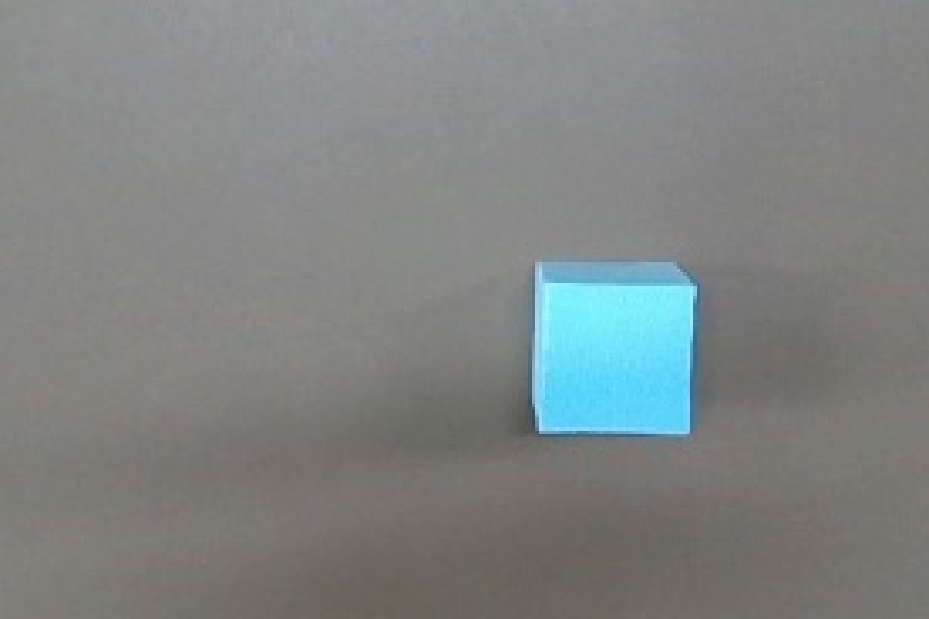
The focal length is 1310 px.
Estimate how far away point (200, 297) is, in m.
0.549
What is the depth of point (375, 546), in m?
0.564
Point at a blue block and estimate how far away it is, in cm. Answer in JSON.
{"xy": [614, 321], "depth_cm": 49.4}
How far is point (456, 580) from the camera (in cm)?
56.5
